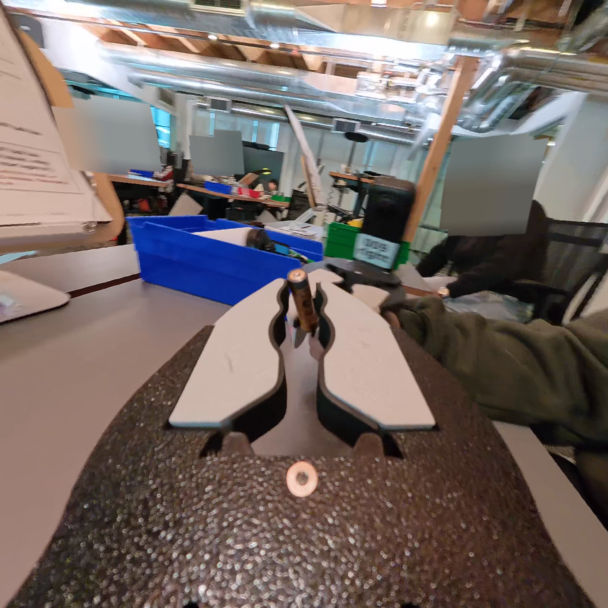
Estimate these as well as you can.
Please report the distance between the lens and the glossy blue plastic bin at (210,263). I need it in centimeters. -> 38.5 cm
Find out if the matte grey table at (98,345) is farther than 13 cm from the camera
Answer yes or no. -> yes
Could you estimate how far the surface at (579,149) is from the camera? I need it in centimeters. -> 286.4 cm
